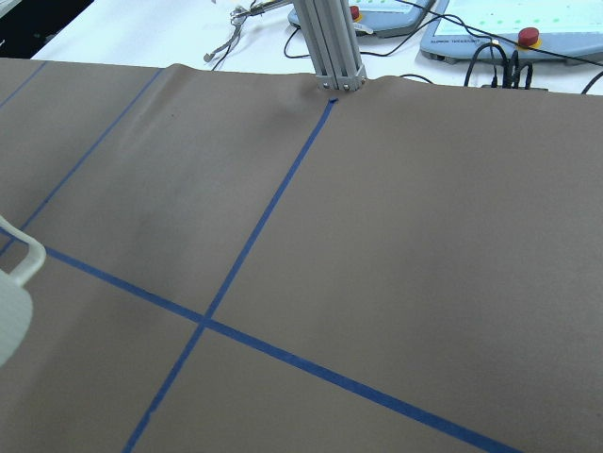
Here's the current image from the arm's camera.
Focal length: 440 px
distance camera to the spot at pixel 296,357: 42.0 centimetres
the spot at pixel 457,278 camera depth: 41.8 centimetres
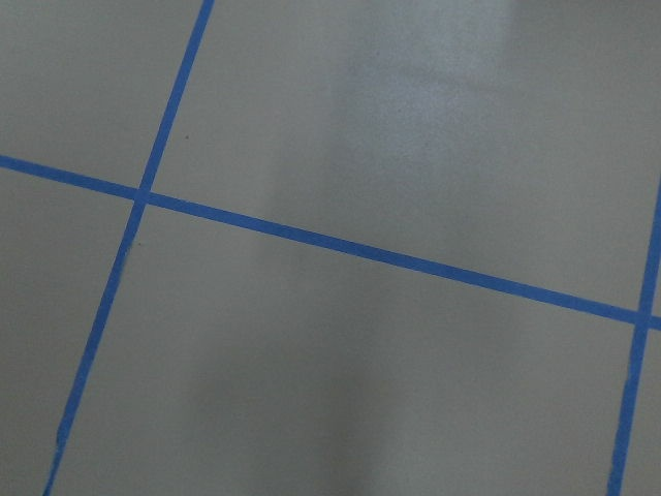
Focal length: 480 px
distance camera to the spot at pixel 287,19: 40.9 centimetres
the spot at pixel 399,339 camera depth: 36.3 centimetres
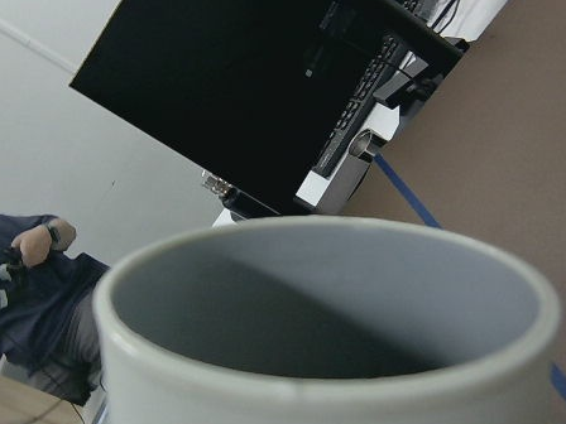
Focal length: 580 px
distance camera to the spot at pixel 528,192: 47.8 centimetres
the spot at pixel 540,101 camera depth: 51.8 centimetres
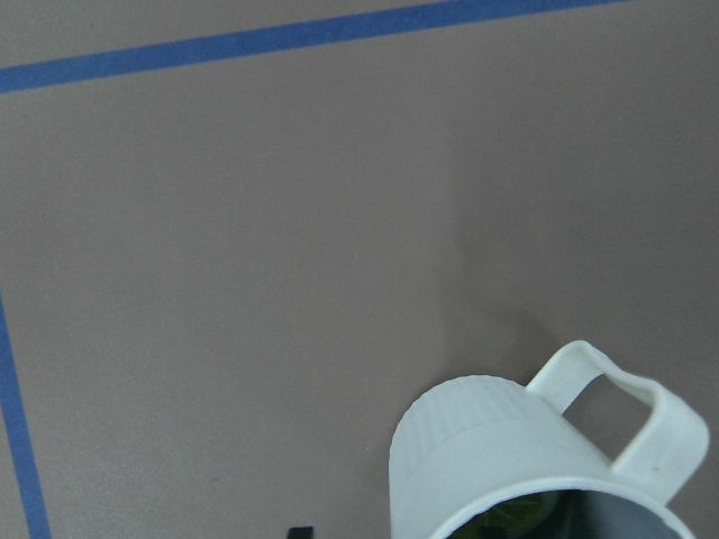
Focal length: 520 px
distance camera to the spot at pixel 279,511: 22.8 centimetres
the spot at pixel 512,112 camera depth: 20.7 centimetres
